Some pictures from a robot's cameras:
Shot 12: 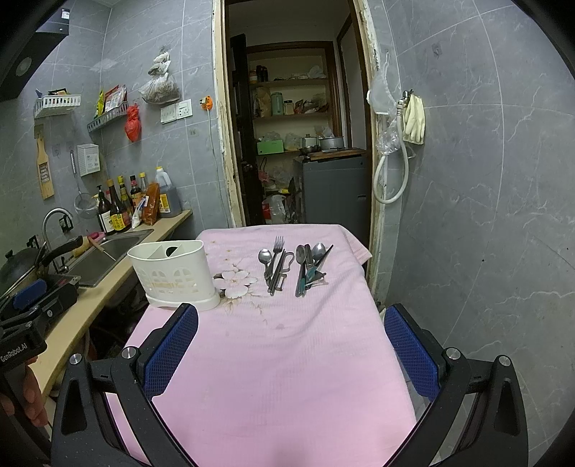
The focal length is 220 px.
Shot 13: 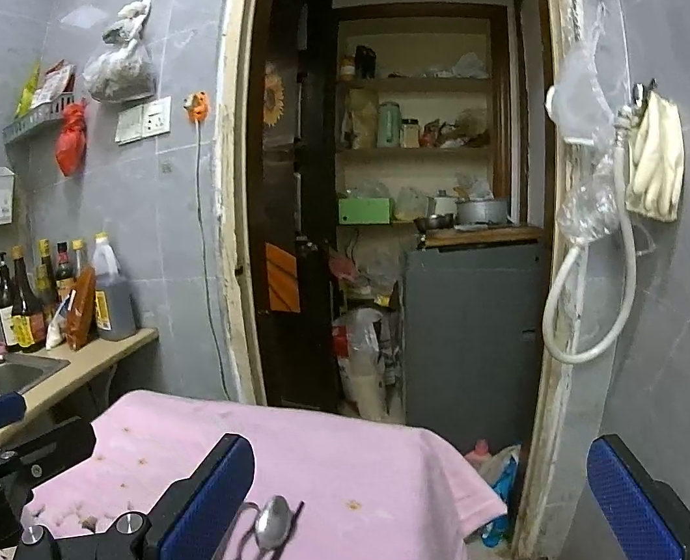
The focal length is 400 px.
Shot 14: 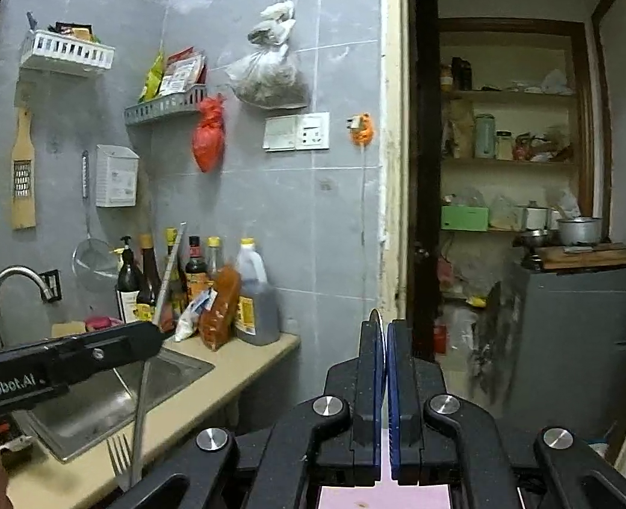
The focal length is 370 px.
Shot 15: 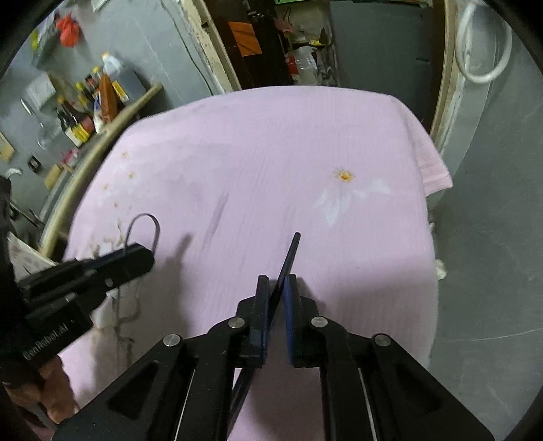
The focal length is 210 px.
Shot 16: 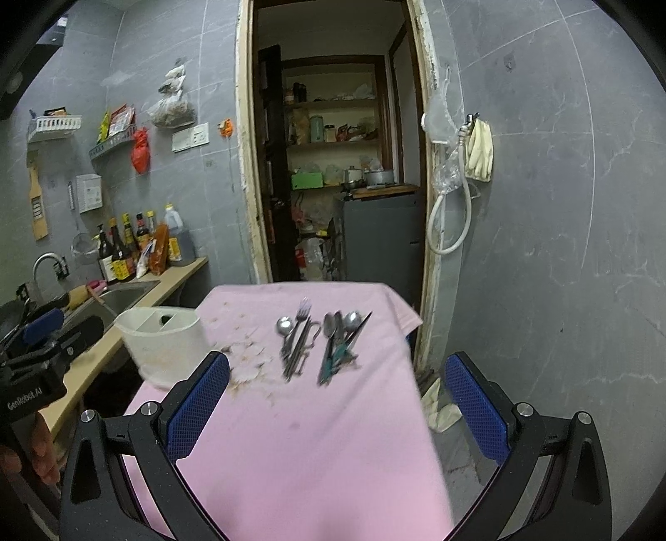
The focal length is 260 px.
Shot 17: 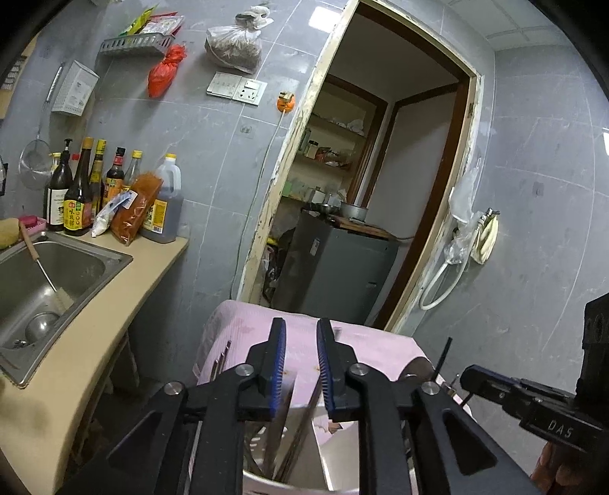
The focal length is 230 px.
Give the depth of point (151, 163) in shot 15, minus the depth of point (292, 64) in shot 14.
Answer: -525 mm.
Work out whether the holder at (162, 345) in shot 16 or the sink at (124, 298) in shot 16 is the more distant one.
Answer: The sink.
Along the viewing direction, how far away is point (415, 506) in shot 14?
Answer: 373 mm.
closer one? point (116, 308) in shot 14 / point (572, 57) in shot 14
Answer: Point (116, 308) in shot 14.
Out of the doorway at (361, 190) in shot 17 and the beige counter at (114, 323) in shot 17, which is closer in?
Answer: The beige counter.
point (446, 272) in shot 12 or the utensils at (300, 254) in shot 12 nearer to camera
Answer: The utensils at (300, 254) in shot 12.
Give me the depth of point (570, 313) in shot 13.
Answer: 700 mm.
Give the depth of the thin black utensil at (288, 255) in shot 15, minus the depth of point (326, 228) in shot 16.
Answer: -2003 mm.
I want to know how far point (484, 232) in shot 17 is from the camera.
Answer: 687 mm.
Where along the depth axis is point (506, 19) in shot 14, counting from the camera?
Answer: 1505 mm.
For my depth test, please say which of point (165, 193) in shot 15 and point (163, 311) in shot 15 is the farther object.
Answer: Point (165, 193) in shot 15.
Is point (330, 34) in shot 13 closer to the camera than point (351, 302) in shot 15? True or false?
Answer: False.
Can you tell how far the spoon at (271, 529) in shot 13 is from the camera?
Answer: 296 mm.
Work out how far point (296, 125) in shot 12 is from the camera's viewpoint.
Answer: 2019 mm.
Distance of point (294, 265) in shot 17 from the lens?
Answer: 1492 mm.
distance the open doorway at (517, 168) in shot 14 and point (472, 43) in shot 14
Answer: 783 mm.
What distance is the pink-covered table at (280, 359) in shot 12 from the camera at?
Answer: 295 mm.
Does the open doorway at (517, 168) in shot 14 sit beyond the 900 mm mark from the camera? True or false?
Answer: True.
